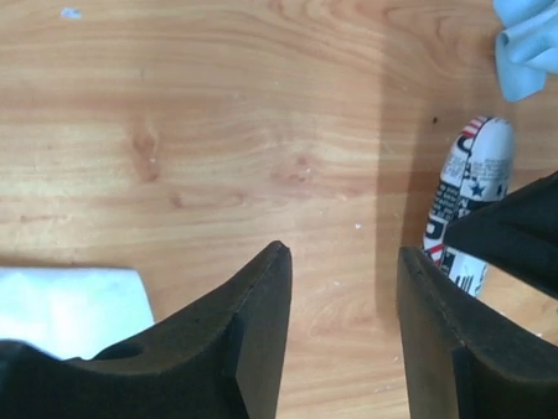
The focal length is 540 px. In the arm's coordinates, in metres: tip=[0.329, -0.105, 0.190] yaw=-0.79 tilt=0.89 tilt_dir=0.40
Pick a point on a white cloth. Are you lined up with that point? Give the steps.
White cloth: at (70, 310)
Going straight down, the gripper lands at: (216, 197)
Offset right in the picture ~ -0.077 m
Offset up in the picture ~ -0.055 m
Picture right, in the arm's axes = (cos(yaw), sin(yaw)) = (cos(-0.79), sin(-0.79)) = (0.704, -0.710)
Picture up, in the arm's axes = (-sin(yaw), cos(yaw)) = (0.710, 0.704)
Move = offset right * picture right + offset up * picture up = -0.077 * (0.704, -0.710) + (-0.055) * (0.710, 0.704) = (-0.093, 0.016) m
Goal = tip + move = (0.329, -0.105) + (-0.093, 0.016) = (0.236, -0.089) m
Distance to move = sqrt((-0.093)**2 + 0.016**2) = 0.094 m
Lined up (within 0.02 m)? 0.094 >= 0.02, so no
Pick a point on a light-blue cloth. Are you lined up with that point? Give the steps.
Light-blue cloth: at (548, 8)
Going straight down, the gripper lands at: (216, 197)
Offset right in the picture ~ 0.226 m
Offset up in the picture ~ 0.132 m
Picture right, in the arm's axes = (cos(yaw), sin(yaw)) = (cos(-0.79), sin(-0.79)) = (0.704, -0.710)
Picture up, in the arm's axes = (-sin(yaw), cos(yaw)) = (0.710, 0.704)
Move = offset right * picture right + offset up * picture up = 0.226 * (0.704, -0.710) + 0.132 * (0.710, 0.704) = (0.253, -0.068) m
Goal = tip + move = (0.329, -0.105) + (0.253, -0.068) = (0.582, -0.173) m
Distance to move = sqrt(0.253**2 + (-0.068)**2) = 0.262 m
Lined up (within 0.02 m)? 0.262 >= 0.02, so no
